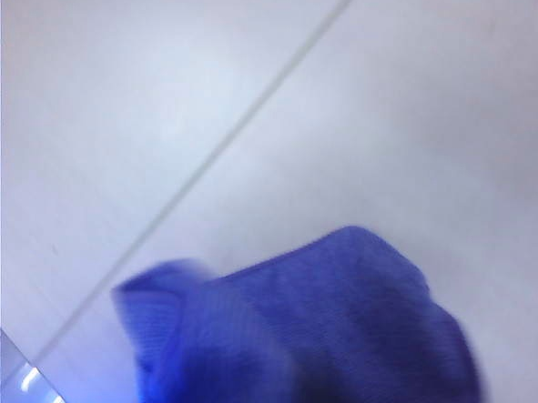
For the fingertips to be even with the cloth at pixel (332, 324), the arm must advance 9.8 centimetres.
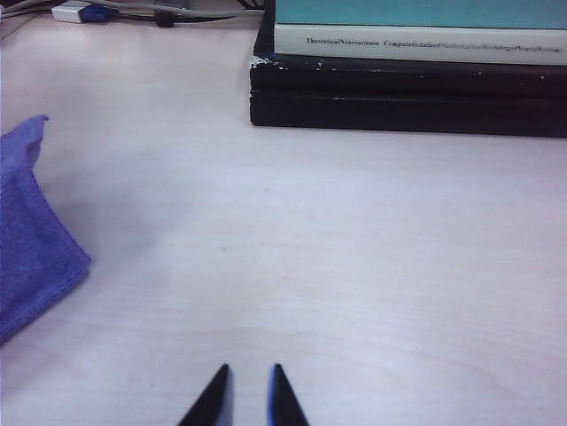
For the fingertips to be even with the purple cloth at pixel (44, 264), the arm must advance 9.8 centimetres.
